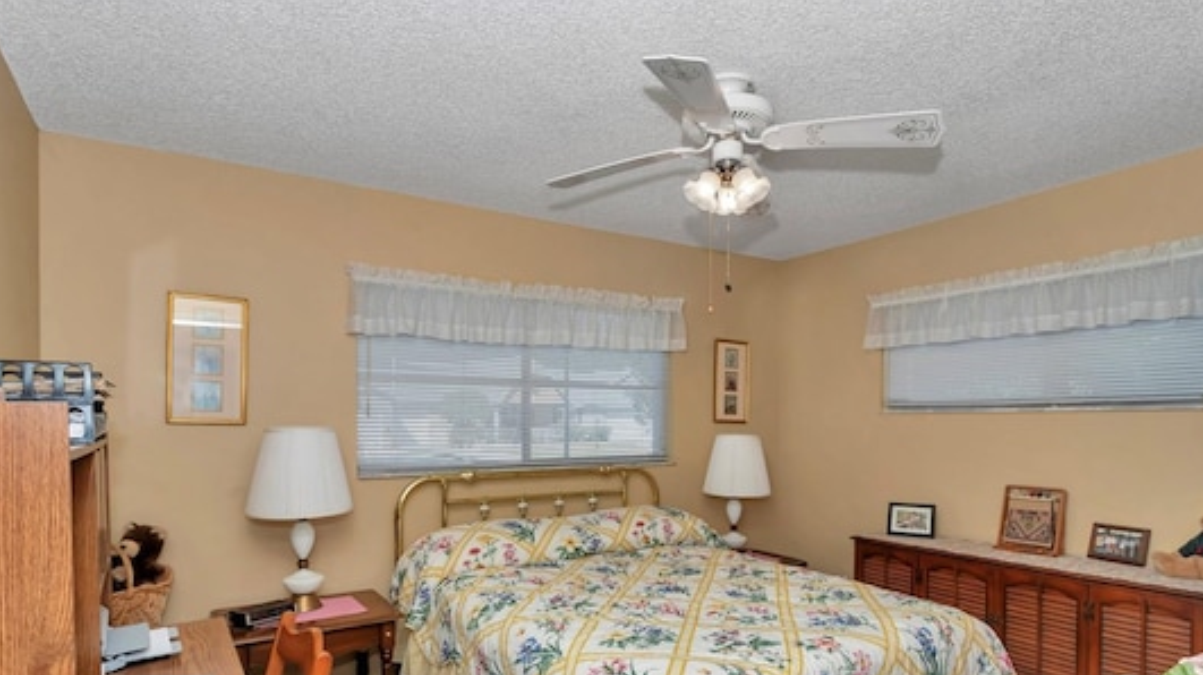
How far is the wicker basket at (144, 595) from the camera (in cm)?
260.9
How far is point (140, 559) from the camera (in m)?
2.861
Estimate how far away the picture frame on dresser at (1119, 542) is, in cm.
320.1
